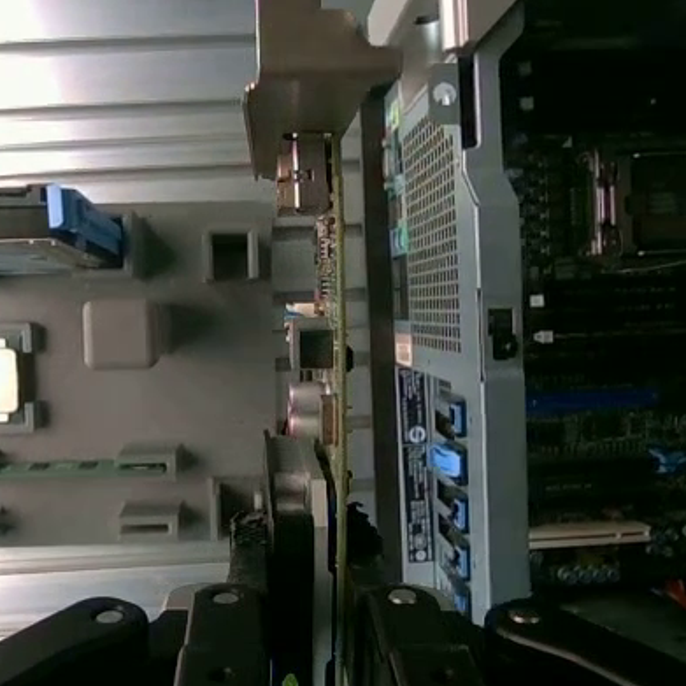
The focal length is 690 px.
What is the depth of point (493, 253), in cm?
26.2
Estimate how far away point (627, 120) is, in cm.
41.0
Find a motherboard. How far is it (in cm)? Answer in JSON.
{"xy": [671, 171], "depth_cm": 41.2}
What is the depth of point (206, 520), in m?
0.42
